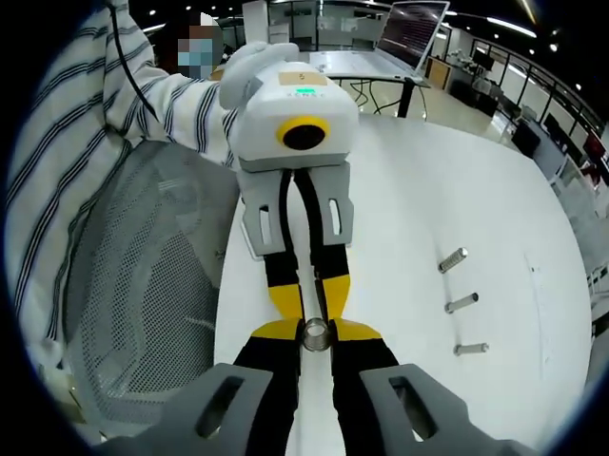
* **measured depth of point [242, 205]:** 12 inches
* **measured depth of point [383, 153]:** 15 inches
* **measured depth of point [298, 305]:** 5 inches
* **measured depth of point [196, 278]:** 10 inches
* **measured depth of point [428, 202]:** 12 inches
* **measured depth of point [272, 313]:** 9 inches
